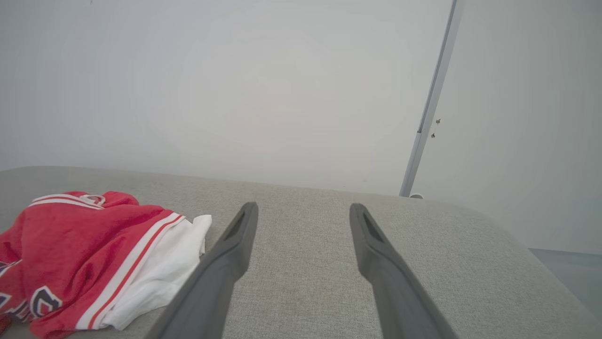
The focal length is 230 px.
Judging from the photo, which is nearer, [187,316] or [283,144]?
[187,316]

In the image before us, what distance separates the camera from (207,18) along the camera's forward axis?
0.488 meters

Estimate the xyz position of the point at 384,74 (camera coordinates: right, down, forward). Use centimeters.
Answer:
(18.8, -21.1, 51.4)

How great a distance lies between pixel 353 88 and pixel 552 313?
0.473 meters

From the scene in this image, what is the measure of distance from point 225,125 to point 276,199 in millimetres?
288

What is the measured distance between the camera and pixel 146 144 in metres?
0.613

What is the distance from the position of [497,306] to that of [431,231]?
127 millimetres

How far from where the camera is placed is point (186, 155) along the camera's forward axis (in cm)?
61.9

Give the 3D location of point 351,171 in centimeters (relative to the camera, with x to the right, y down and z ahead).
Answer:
(13.4, 0.5, 61.2)

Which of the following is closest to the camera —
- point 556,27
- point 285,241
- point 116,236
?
point 116,236

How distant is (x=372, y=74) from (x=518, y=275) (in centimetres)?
43.1

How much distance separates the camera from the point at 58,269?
18.2cm

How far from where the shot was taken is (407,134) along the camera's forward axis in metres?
0.567

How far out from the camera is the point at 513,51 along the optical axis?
19.88 inches

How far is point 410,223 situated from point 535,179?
0.555 m

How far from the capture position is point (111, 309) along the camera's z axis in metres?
0.189

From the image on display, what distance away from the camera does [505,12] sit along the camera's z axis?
1.557ft

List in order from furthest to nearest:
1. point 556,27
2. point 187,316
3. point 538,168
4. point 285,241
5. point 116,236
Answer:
point 538,168
point 556,27
point 285,241
point 116,236
point 187,316

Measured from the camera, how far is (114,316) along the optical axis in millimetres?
184

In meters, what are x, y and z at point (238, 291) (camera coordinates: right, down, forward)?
(-0.061, 0.122, 0.232)

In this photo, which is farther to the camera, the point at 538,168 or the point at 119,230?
the point at 538,168

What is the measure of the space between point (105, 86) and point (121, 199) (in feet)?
1.421

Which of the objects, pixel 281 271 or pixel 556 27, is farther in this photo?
pixel 556 27
